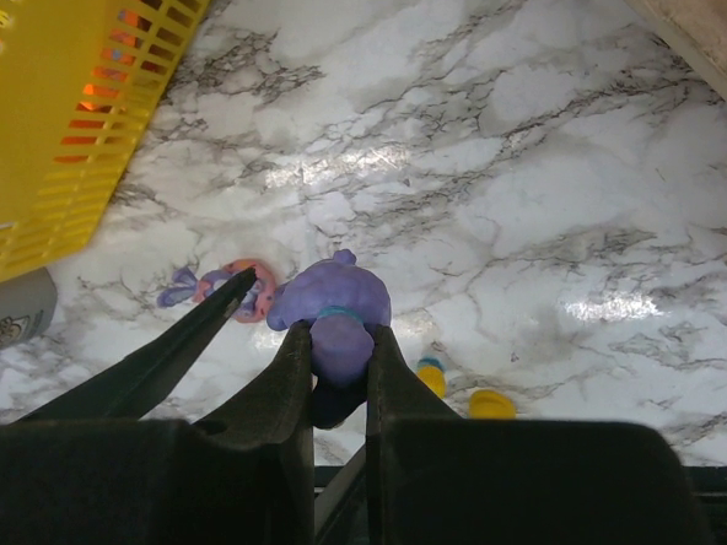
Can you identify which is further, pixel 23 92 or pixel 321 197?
pixel 321 197

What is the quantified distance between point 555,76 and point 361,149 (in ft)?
0.554

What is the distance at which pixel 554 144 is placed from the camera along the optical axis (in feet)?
1.290

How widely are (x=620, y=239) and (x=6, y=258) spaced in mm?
507

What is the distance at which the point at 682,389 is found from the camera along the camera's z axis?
0.408 m

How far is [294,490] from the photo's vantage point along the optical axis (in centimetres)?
7.7

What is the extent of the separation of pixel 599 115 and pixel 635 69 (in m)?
0.042

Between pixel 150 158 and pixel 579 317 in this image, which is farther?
pixel 150 158

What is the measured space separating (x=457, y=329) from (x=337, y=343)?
0.327m

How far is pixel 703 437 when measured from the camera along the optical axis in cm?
41.2

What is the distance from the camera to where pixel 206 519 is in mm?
47

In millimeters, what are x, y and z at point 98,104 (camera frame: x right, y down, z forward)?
(-210, -133, 380)

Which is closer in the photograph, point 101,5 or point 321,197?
point 101,5

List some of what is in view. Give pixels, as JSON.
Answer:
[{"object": "pink toy", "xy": [222, 284]}]

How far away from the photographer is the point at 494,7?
0.383m

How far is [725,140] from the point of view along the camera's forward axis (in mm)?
366

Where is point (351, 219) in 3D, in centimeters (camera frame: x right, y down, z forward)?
(-1.1, -4.9, 44.2)

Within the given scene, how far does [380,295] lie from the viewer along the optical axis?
16.0 centimetres
